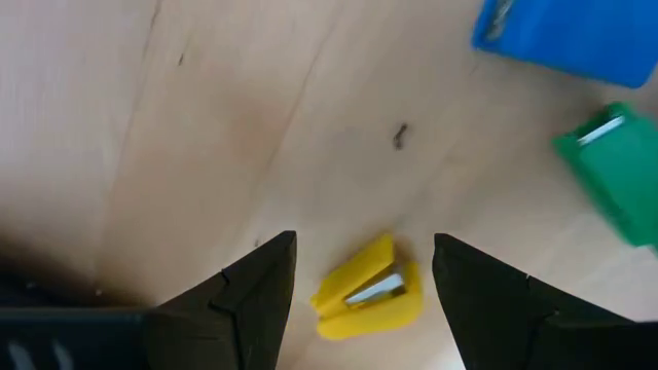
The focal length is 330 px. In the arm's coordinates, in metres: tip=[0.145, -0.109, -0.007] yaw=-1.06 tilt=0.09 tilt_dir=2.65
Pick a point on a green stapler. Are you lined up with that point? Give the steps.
Green stapler: at (614, 176)
Where the gripper would land: (362, 235)
Error right in the image: about 0.064 m
Error up in the image: about 0.030 m
Image right, in the arm's axes = (cos(yaw), sin(yaw)) = (cos(-1.06), sin(-1.06)) = (0.489, -0.872)
Image up, in the arm's axes = (-sin(yaw), cos(yaw)) = (0.872, 0.489)
Move = error right * image right + error up * image up = 0.064 * (0.489, -0.872) + 0.030 * (0.872, 0.489) = (0.057, -0.041) m
Target = tip + move = (0.145, -0.109) + (0.057, -0.041) = (0.202, -0.150) m
Length of the move = sqrt(0.057^2 + (-0.041)^2) = 0.070 m
Lined up (within 0.02 m)? 0.070 >= 0.02, so no
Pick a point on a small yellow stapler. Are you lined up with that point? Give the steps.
Small yellow stapler: at (367, 291)
Where the gripper would land: (362, 235)
Error right in the image: about 0.002 m
Error up in the image: about -0.019 m
Image right, in the arm's axes = (cos(yaw), sin(yaw)) = (cos(-1.06), sin(-1.06)) = (0.489, -0.872)
Image up, in the arm's axes = (-sin(yaw), cos(yaw)) = (0.872, 0.489)
Move = error right * image right + error up * image up = 0.002 * (0.489, -0.872) + (-0.019) * (0.872, 0.489) = (-0.016, -0.011) m
Target = tip + move = (0.145, -0.109) + (-0.016, -0.011) = (0.129, -0.120) m
Length of the move = sqrt((-0.016)^2 + (-0.011)^2) = 0.019 m
Lined up (within 0.02 m)? 0.019 < 0.02, so yes
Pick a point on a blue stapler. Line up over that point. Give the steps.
Blue stapler: at (576, 37)
Where the gripper would land: (362, 235)
Error right in the image: about 0.043 m
Error up in the image: about 0.062 m
Image right, in the arm's axes = (cos(yaw), sin(yaw)) = (cos(-1.06), sin(-1.06)) = (0.489, -0.872)
Image up, in the arm's axes = (-sin(yaw), cos(yaw)) = (0.872, 0.489)
Move = error right * image right + error up * image up = 0.043 * (0.489, -0.872) + 0.062 * (0.872, 0.489) = (0.075, -0.007) m
Target = tip + move = (0.145, -0.109) + (0.075, -0.007) = (0.220, -0.116) m
Length of the move = sqrt(0.075^2 + (-0.007)^2) = 0.075 m
Lined up already (within 0.02 m)? 0.075 >= 0.02, so no
